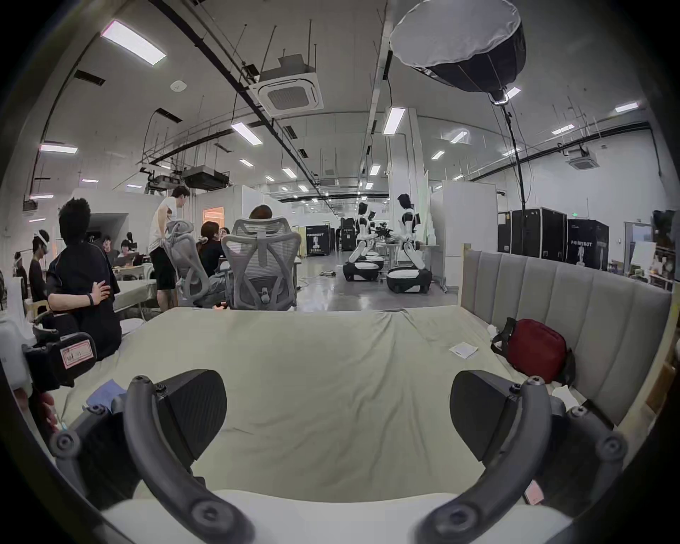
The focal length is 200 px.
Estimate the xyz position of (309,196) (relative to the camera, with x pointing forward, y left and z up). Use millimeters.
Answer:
(7554, 1211, 3019)

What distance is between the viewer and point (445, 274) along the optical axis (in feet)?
9.557

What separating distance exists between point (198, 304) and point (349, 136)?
6727mm

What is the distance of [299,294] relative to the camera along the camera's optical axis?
3.239m

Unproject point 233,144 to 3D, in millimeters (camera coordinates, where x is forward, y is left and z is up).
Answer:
(5562, 3799, 4529)

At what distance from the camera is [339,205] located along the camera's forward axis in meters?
7.550

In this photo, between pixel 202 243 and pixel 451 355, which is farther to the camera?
pixel 202 243

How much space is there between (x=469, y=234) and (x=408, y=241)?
3.307 feet

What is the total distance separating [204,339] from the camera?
756mm

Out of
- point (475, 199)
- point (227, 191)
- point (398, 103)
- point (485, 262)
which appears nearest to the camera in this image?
point (485, 262)

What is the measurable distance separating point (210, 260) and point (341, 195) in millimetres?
6612

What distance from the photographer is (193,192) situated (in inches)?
229.03

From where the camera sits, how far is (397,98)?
4.033 meters

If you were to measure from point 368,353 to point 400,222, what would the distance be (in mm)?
2592

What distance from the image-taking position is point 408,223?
2.790m

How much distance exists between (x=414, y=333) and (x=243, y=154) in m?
8.093

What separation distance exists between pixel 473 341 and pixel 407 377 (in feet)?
1.182

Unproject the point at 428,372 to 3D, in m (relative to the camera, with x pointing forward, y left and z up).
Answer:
(0.553, -0.280, -0.317)

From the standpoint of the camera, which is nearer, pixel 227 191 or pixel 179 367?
pixel 179 367

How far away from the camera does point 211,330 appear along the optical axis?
2.809 ft

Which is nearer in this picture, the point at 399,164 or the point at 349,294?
the point at 349,294

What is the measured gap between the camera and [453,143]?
546.0cm

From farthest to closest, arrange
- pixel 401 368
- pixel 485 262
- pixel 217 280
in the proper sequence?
1. pixel 217 280
2. pixel 485 262
3. pixel 401 368
